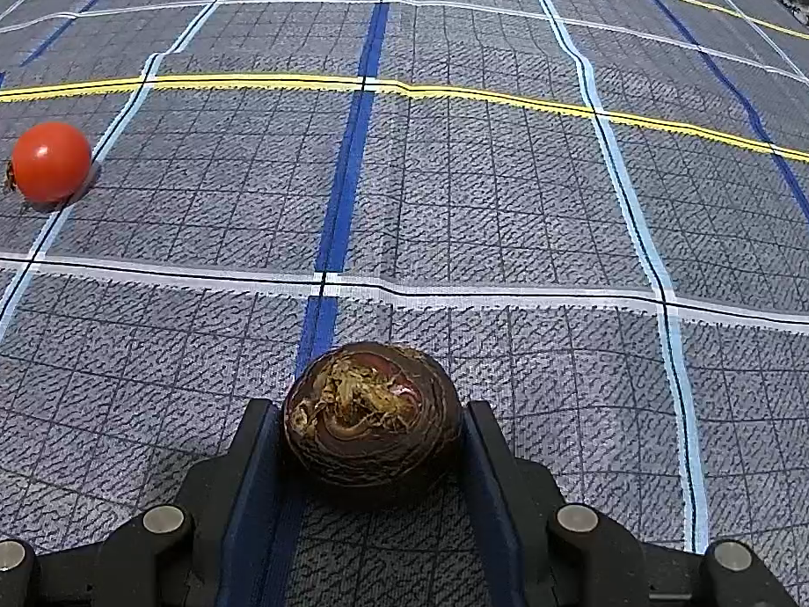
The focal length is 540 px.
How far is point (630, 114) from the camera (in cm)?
21.6
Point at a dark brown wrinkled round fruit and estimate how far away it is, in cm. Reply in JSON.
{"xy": [372, 413], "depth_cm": 10.1}
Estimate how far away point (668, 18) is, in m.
0.30
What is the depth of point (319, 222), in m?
0.17
